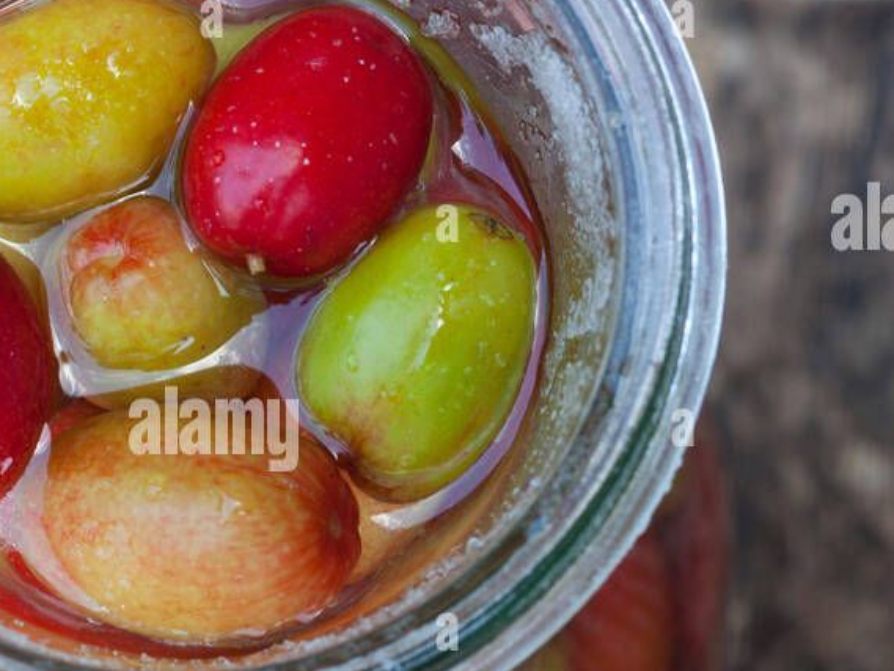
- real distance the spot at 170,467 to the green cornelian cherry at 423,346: 1.9 cm
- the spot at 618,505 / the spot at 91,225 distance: 4.5 cm
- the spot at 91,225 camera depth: 22.7 cm
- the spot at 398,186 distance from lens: 22.3 cm
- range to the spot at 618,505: 21.0 cm
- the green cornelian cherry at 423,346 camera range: 21.3 cm
